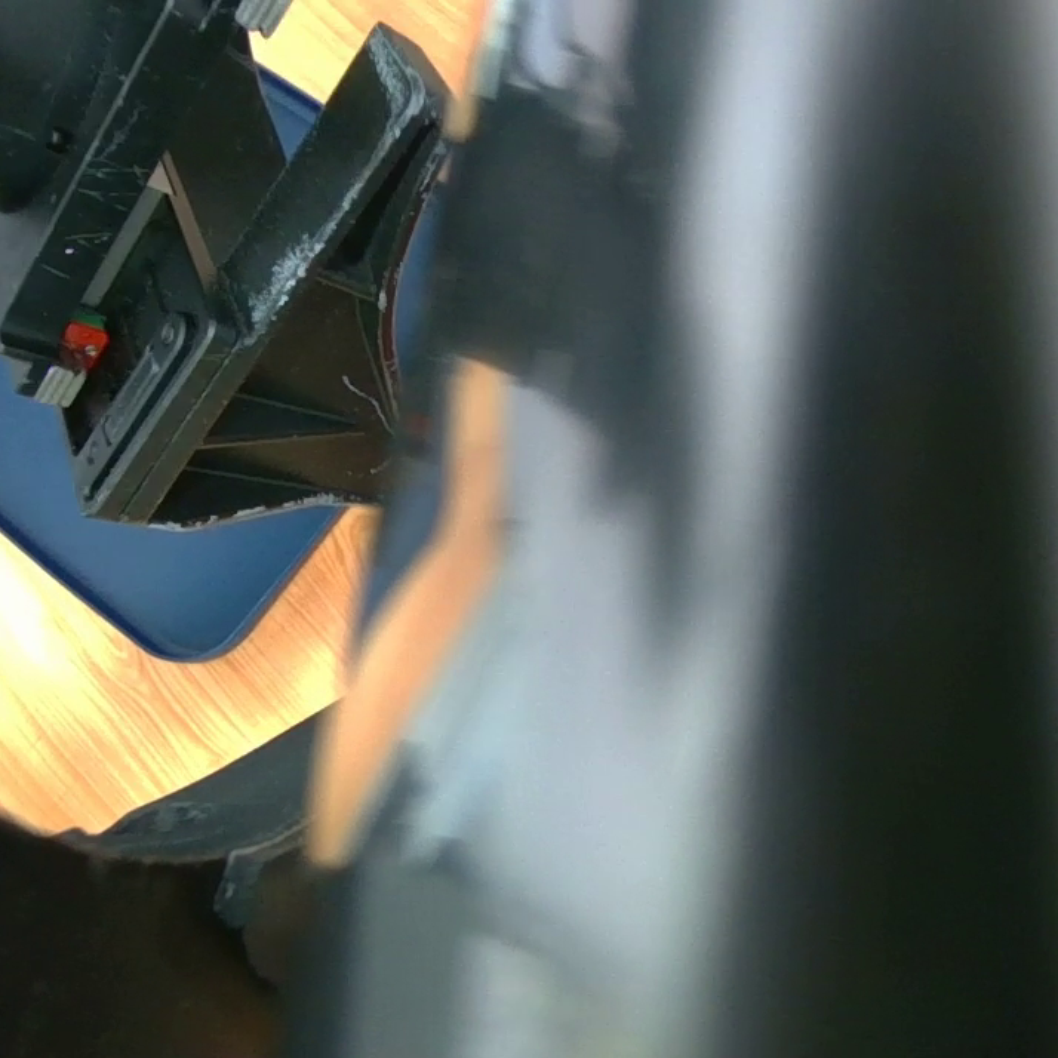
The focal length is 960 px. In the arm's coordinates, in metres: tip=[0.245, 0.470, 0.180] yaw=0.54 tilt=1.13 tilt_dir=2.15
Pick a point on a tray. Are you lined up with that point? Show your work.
Tray: at (180, 587)
Going straight down, the gripper lands at: (632, 706)
Offset right in the image ≈ -0.153 m
Offset up in the image ≈ 0.040 m
Image right, in the arm's axes = (cos(yaw), sin(yaw)) = (cos(0.54), sin(0.54)) = (0.858, 0.514)
Image up, in the arm's axes = (-sin(yaw), cos(yaw)) = (-0.514, 0.858)
Move = offset right × image right + offset up × image up = -0.153 × (0.858, 0.514) + 0.040 × (-0.514, 0.858) = (-0.152, -0.044) m
New position = tip + move = (0.245, 0.470) + (-0.152, -0.044) = (0.093, 0.426) m
Distance to move = √((-0.152)² + (-0.044)²) = 0.158 m
Lined up (within 0.02 m)? 0.158 ≥ 0.02, so no
